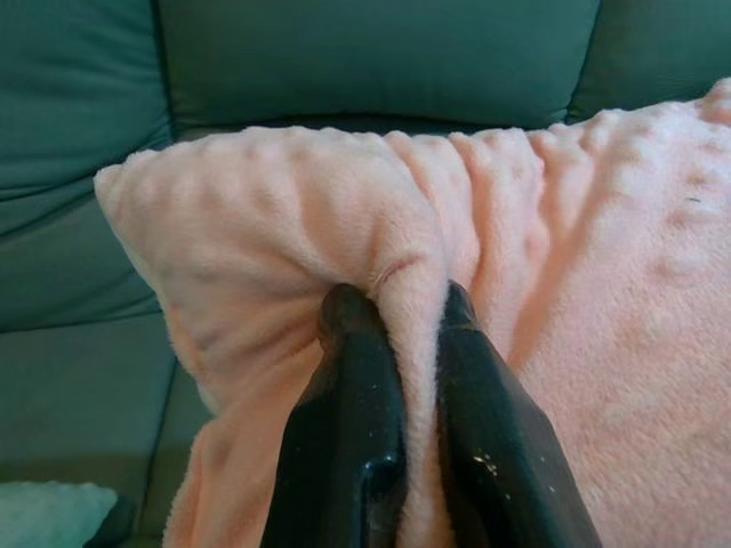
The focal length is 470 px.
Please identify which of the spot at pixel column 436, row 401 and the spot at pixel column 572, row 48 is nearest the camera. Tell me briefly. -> Should be the spot at pixel column 436, row 401.
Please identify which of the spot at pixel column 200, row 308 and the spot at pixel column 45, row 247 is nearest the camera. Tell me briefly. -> Should be the spot at pixel column 200, row 308.
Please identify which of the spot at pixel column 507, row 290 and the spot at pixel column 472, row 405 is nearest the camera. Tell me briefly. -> Should be the spot at pixel column 472, row 405.
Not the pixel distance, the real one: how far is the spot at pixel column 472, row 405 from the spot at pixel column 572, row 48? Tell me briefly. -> It's about 654 mm.
